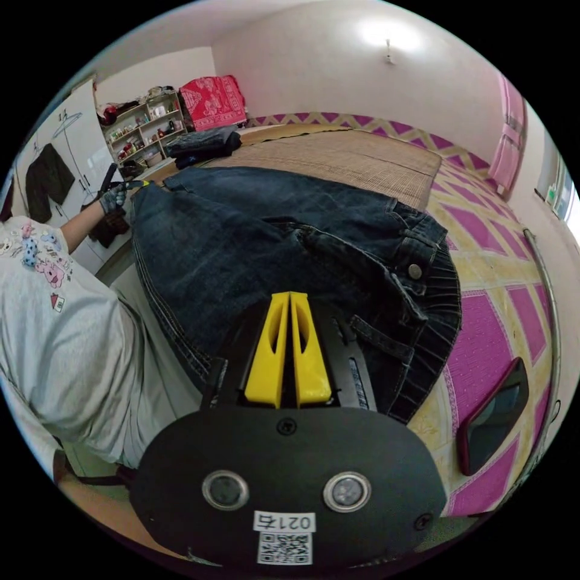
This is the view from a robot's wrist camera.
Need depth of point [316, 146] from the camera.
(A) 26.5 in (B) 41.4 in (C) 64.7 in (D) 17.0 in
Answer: (A)
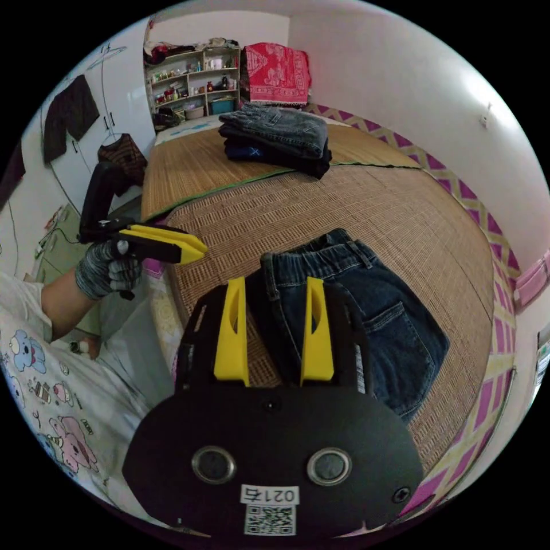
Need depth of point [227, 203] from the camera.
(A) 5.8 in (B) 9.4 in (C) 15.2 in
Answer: (C)
